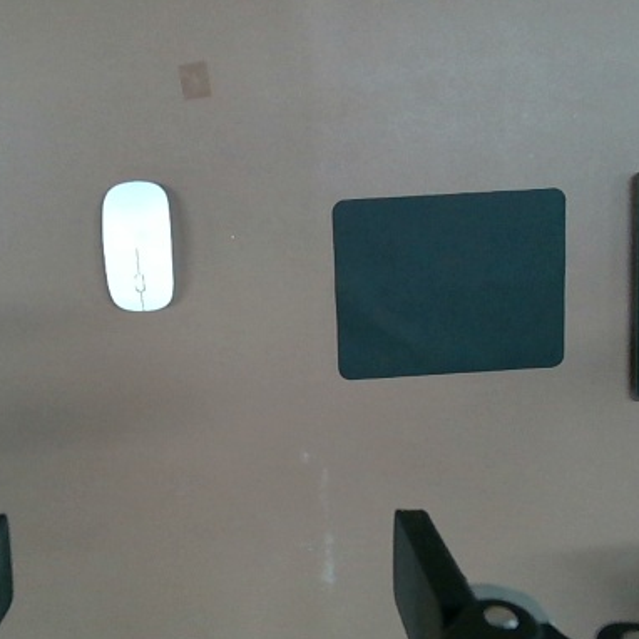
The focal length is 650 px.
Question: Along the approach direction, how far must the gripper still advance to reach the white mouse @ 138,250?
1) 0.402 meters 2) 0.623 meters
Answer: 1) 0.402 meters

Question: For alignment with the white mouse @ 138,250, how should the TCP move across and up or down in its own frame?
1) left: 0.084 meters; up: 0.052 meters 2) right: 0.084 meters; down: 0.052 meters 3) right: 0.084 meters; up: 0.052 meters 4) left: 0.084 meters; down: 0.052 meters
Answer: 1) left: 0.084 meters; up: 0.052 meters

